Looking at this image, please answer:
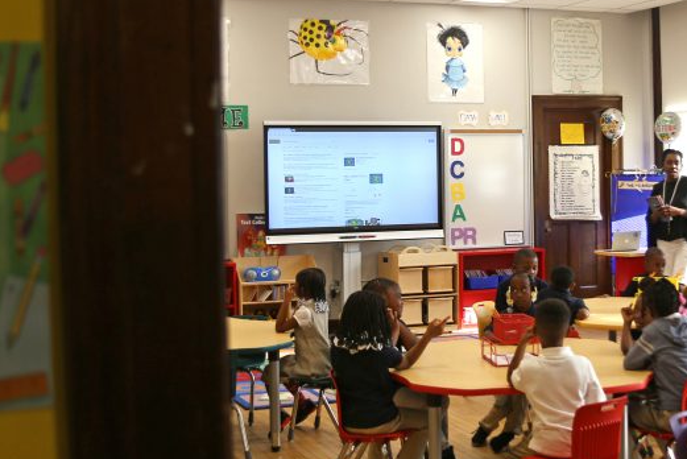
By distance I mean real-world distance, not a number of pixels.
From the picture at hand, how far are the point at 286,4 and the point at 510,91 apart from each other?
251 cm

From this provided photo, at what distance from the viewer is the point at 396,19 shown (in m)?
9.96

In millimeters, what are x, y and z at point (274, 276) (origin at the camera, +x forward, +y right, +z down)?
(9119, -604, 412)

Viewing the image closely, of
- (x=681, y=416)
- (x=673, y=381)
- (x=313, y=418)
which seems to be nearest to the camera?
(x=681, y=416)

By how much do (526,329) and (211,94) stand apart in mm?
4570

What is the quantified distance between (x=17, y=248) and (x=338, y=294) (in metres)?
8.95

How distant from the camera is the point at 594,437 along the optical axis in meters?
4.02

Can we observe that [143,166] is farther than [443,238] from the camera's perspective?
No

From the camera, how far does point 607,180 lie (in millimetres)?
10830

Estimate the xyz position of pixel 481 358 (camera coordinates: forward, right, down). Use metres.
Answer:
(5.22, 0.72, 0.66)

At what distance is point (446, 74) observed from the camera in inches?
399

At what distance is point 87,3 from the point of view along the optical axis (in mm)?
895

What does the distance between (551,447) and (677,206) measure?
17.3ft

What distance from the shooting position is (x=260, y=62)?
9.53 meters

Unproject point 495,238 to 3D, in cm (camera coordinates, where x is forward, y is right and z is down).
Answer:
(1042, 157, 9)

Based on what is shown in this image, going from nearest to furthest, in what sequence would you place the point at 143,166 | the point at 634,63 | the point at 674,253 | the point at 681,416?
the point at 143,166 < the point at 681,416 < the point at 674,253 < the point at 634,63

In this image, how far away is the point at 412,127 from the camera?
9836 mm

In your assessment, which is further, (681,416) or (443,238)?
(443,238)

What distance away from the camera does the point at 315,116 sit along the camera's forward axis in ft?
32.0

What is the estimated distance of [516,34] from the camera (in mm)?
10380

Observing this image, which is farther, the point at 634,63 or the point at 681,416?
the point at 634,63

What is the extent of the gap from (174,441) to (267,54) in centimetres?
883

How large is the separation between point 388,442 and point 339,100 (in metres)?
5.45
